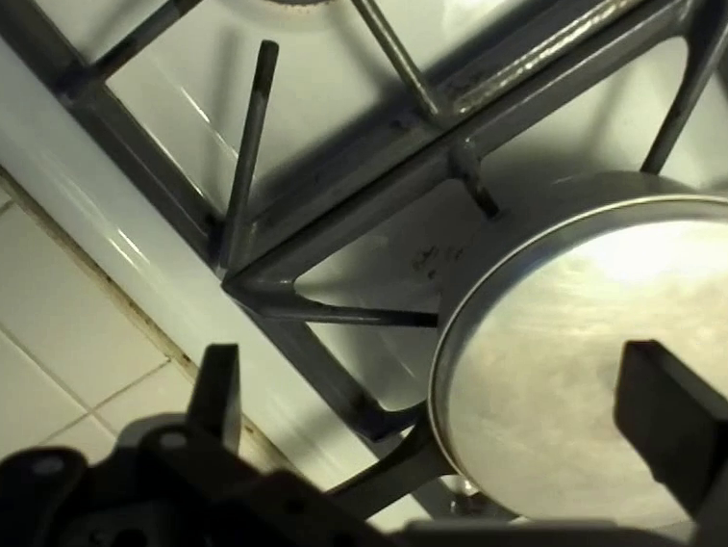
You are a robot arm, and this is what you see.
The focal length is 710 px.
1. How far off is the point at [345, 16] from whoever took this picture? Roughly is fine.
0.32 m
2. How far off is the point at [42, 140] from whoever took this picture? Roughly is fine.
0.31 m
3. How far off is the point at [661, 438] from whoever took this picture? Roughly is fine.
0.15 m
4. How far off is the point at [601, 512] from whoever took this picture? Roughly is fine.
0.31 m
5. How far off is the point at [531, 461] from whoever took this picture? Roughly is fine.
0.29 m
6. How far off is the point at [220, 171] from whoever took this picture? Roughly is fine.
0.35 m
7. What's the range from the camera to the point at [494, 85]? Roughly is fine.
0.31 m
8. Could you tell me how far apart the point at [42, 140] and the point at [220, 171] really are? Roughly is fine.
0.08 m
